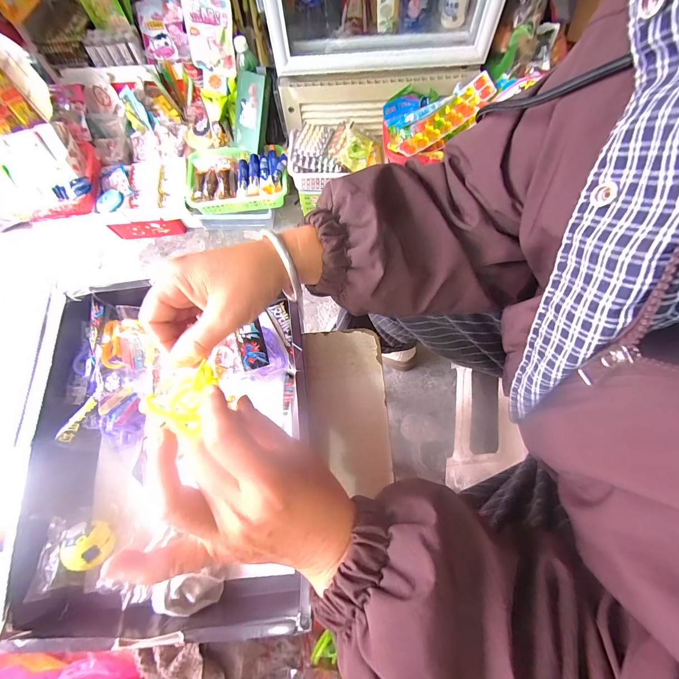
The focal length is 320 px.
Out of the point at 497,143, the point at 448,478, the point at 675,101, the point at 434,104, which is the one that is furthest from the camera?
the point at 434,104

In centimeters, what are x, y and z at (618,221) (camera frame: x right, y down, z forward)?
(12.7, -5.4, 14.4)

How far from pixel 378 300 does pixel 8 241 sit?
112.7 cm

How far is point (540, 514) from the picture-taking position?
31.2 centimetres

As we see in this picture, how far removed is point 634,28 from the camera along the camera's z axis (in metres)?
0.131

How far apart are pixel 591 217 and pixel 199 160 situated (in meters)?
0.999

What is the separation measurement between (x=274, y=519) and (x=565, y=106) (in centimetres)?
27.8

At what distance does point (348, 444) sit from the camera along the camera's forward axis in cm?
36.4

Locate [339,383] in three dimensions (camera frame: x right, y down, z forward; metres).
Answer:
(0.000, 0.053, 0.378)

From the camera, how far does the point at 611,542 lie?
169 millimetres

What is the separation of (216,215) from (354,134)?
0.438m

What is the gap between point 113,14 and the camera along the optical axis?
0.828m

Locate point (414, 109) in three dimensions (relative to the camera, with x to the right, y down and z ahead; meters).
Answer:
(0.192, -0.590, 0.814)

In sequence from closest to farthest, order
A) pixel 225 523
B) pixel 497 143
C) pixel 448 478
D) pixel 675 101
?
pixel 675 101 → pixel 225 523 → pixel 497 143 → pixel 448 478

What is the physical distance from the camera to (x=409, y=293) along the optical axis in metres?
0.270

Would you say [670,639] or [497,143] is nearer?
[670,639]

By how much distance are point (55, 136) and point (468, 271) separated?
3.402 feet

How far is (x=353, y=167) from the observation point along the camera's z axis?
2.757 ft

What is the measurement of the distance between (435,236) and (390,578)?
0.811ft

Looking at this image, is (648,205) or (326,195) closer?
(648,205)

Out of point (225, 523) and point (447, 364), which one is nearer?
point (225, 523)

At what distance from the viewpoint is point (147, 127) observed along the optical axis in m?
0.915

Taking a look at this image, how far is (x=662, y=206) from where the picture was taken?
12.8 centimetres
